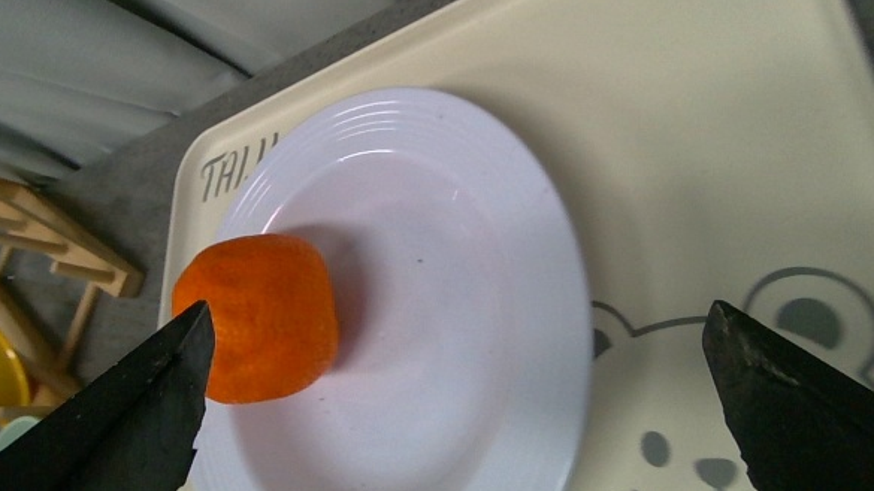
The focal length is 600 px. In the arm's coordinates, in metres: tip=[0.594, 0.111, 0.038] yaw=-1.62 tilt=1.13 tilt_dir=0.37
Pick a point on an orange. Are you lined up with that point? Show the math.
Orange: pixel (265, 287)
Spot straight below the gripper: (682, 394)
Gap right in the picture ≈ -0.138 m
Gap up in the picture ≈ 0.044 m
Picture right, in the arm's axes = (cos(yaw), sin(yaw)) = (cos(-1.62), sin(-1.62)) = (-0.049, -0.999)
Picture up, in the arm's axes = (-sin(yaw), cos(yaw)) = (0.999, -0.049)
Move = gap right × picture right + gap up × picture up = -0.138 × (-0.049, -0.999) + 0.044 × (0.999, -0.049) = (0.051, 0.136) m
New position = tip + move = (0.594, 0.111) + (0.051, 0.136) = (0.645, 0.247) m
Distance to move = √(0.051² + 0.136²) = 0.145 m
Lined up (within 0.02 m)? 0.145 ≥ 0.02, so no
